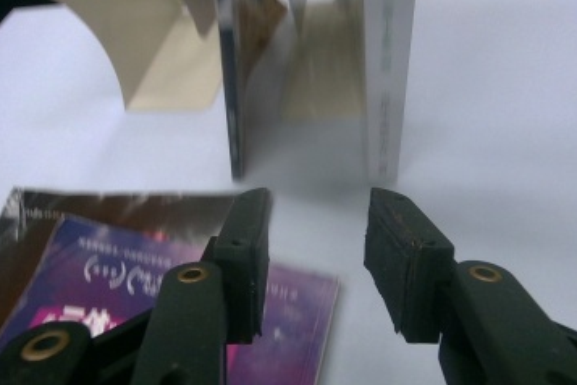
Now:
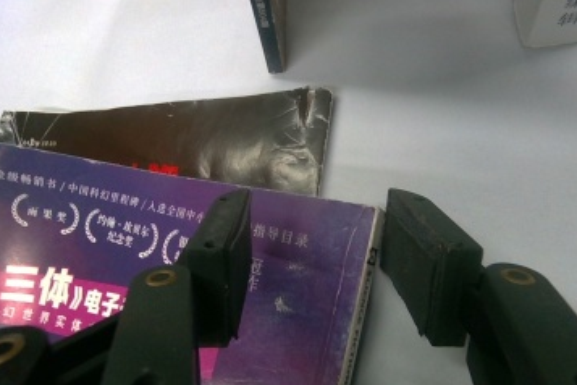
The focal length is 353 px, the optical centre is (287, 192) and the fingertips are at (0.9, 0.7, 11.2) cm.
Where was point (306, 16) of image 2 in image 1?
[259, 144]
